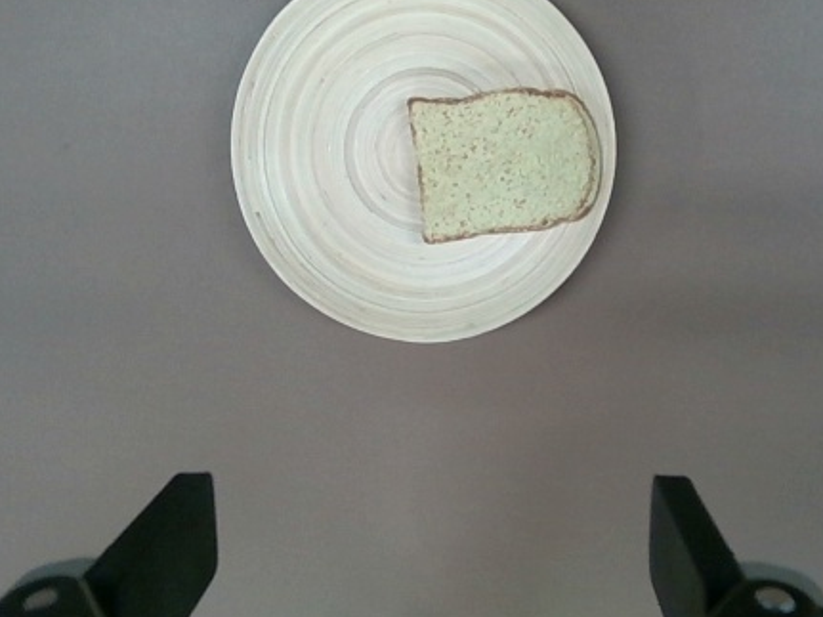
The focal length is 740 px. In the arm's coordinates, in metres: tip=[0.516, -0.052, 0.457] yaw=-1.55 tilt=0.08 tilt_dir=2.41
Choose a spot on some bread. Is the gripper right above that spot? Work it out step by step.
Bread: at (508, 159)
Going straight down, the gripper lands at: (497, 236)
Gap right in the picture ≈ 0.011 m
Gap up in the picture ≈ 0.062 m
Picture right, in the arm's axes = (cos(yaw), sin(yaw)) = (cos(-1.55), sin(-1.55)) = (0.021, -1.000)
Picture up, in the arm's axes = (-sin(yaw), cos(yaw)) = (1.000, 0.021)
Move = gap right · picture right + gap up · picture up = 0.011 · (0.021, -1.000) + 0.062 · (1.000, 0.021) = (0.062, -0.010) m
Target = tip + move = (0.516, -0.052) + (0.062, -0.010) = (0.578, -0.062) m
Length of the move = √(0.062² + (-0.010)²) = 0.063 m
Lined up (within 0.02 m)? 0.063 ≥ 0.02, so no
